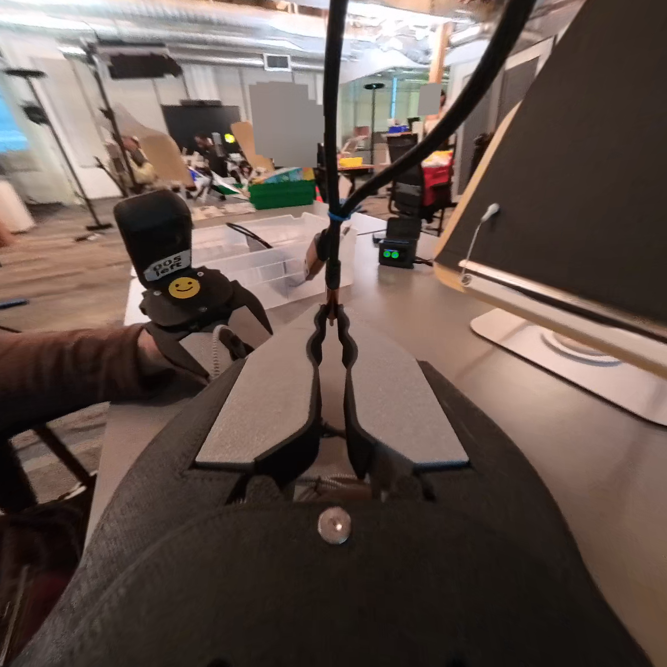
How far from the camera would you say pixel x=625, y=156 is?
approximately 24.9cm
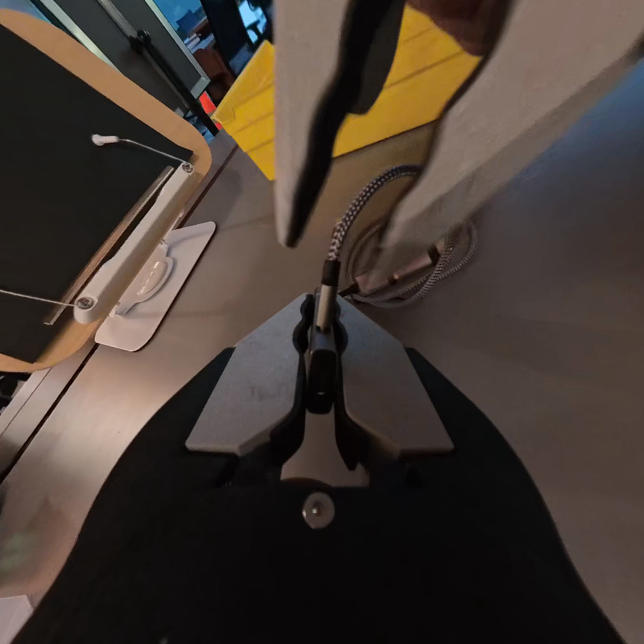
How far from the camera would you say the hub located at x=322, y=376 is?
approximately 8.3cm
